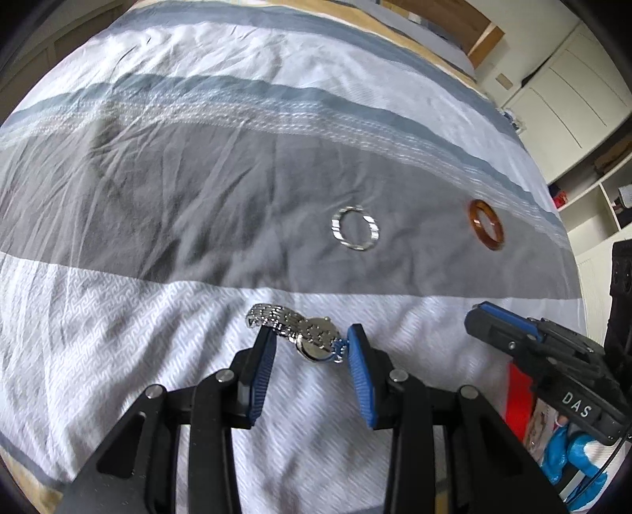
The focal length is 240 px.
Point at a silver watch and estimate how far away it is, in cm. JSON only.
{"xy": [316, 339], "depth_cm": 11.4}
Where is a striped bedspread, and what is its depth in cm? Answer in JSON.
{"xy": [178, 168], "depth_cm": 16.5}
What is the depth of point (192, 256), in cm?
14.9
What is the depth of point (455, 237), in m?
0.236
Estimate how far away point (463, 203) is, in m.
0.268
